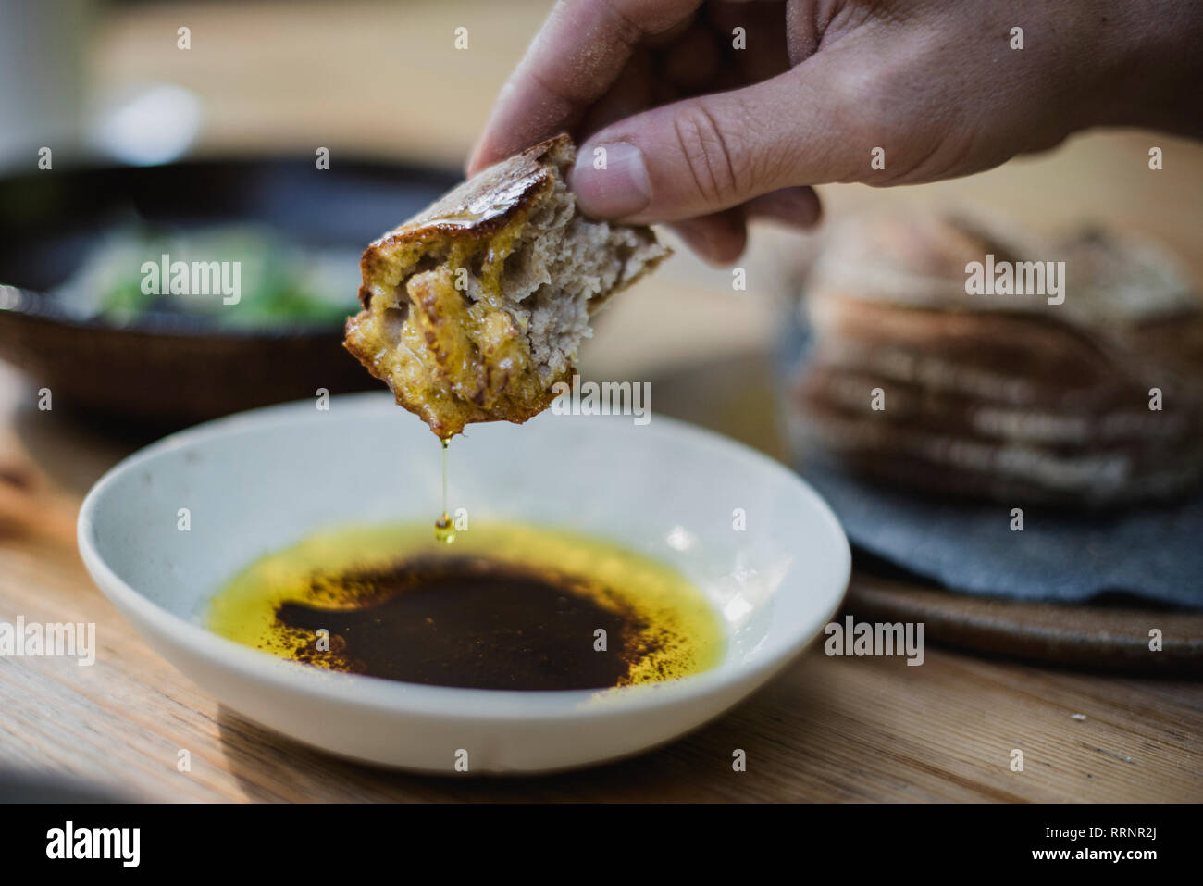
Camera distance of the piece of bread at pixel x=491, y=292? No need to be exact. Answer: Somewhere near 31 cm.
From the viewpoint of this shot, is the spot at x=166, y=738 under 20 cm away? Answer: No
The spot at x=801, y=102 vs the spot at x=601, y=424, which is nearer the lens? Answer: The spot at x=801, y=102.
The piece of bread at pixel x=491, y=292 from the spot at x=601, y=424, distance? No need to be exact. Answer: Approximately 8 cm.
Next, the distance between the spot at x=801, y=102 and the spot at x=1199, y=378. No need to be exact. Answer: Just about 15 cm.
what is distance of the spot at x=1199, y=378 to the camera
No need to be exact. Answer: Approximately 40 cm.
